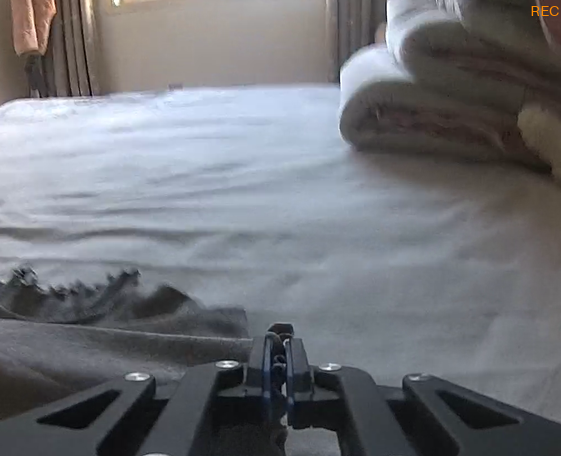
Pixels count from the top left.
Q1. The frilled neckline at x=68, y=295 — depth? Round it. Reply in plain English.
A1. About 30 cm from the camera.

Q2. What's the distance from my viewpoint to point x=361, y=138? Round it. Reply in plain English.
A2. Looks like 64 cm.

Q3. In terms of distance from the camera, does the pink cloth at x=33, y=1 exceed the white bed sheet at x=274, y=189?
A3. Yep.

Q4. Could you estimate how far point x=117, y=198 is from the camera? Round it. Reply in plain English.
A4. It's about 50 cm away.

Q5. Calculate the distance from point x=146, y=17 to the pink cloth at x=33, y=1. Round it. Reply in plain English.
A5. Approximately 72 cm.

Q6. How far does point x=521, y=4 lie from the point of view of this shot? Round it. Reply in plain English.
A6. It's roughly 43 cm from the lens.

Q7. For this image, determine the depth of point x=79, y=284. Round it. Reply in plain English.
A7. Roughly 31 cm.

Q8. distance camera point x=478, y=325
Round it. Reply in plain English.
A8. Its depth is about 27 cm.

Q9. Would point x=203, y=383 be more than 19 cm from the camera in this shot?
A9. Nope.

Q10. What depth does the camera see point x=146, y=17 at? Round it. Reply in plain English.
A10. Estimated at 216 cm.

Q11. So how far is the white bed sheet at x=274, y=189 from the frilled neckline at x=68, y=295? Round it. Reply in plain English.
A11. Close to 28 cm.

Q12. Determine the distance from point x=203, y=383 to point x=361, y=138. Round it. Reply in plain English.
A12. Close to 60 cm.

